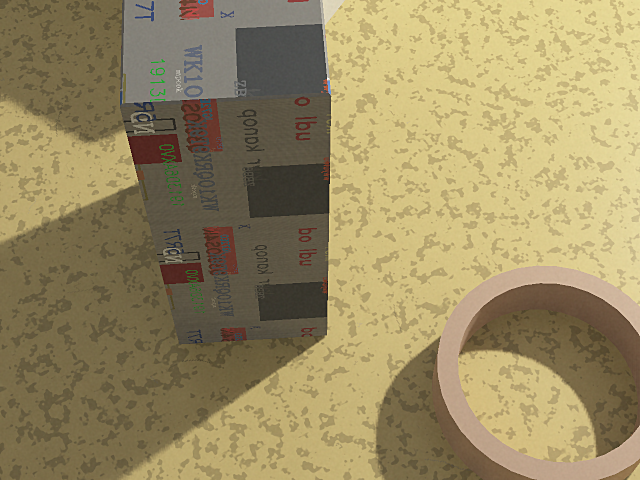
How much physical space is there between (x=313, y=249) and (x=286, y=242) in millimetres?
12

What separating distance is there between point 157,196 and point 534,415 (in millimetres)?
186

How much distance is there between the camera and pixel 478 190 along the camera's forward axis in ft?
1.691

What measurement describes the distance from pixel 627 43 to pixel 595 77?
0.028 metres

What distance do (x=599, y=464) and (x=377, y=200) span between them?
0.155 metres

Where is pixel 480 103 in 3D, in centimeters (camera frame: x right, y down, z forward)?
(7.6, -6.5, 54.0)

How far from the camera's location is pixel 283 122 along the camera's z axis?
0.345 metres

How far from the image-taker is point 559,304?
479mm

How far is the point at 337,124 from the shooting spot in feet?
1.750

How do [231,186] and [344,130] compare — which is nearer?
[231,186]

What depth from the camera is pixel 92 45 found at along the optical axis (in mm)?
557

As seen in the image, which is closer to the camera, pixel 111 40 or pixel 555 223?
pixel 555 223

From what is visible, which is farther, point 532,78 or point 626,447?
point 532,78

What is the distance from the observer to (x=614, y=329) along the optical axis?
470 mm

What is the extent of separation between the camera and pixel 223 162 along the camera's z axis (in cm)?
36.1

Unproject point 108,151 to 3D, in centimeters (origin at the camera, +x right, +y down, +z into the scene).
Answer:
(-9.8, -4.1, 52.6)

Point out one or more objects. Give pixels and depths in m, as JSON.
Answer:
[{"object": "box", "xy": [233, 160], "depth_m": 0.361}]

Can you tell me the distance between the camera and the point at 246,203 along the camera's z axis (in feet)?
1.258
